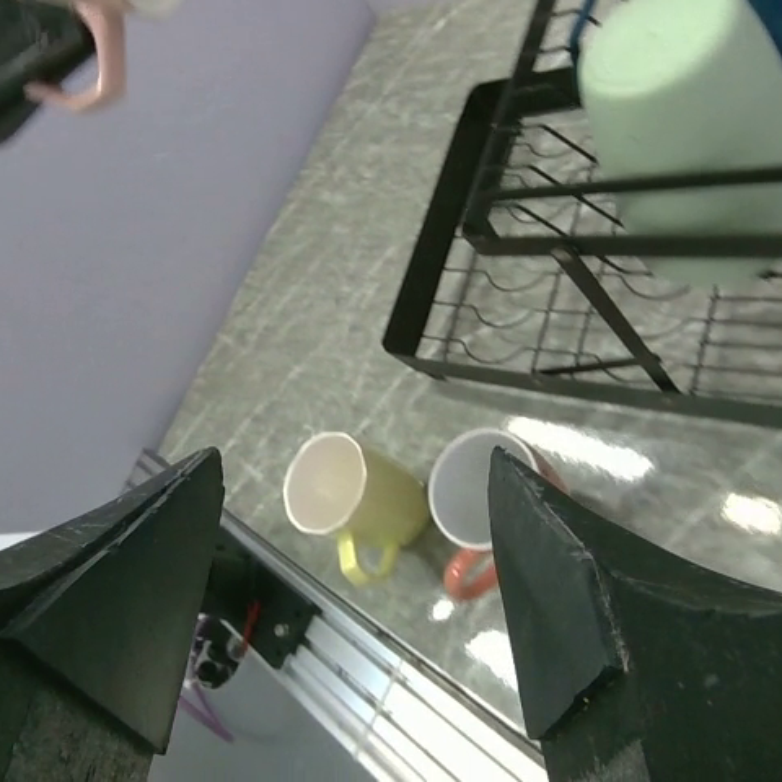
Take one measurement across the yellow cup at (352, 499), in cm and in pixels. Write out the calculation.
Physical size: about 11.6 cm
Edge pixels: (300, 449), (400, 546)
Size in the image = sqrt((400 - 300)^2 + (546 - 449)^2) = 139 px
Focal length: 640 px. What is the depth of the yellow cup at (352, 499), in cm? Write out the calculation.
Depth = focal length * physical size / size in the image = 640 * 11.6 / 139 = 53.4 cm
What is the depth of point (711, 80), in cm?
20.5
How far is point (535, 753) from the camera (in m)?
0.103
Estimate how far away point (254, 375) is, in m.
0.786
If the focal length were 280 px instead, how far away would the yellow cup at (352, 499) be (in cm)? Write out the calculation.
Depth = focal length * physical size / size in the image = 280 * 11.6 / 139 = 23.4 cm
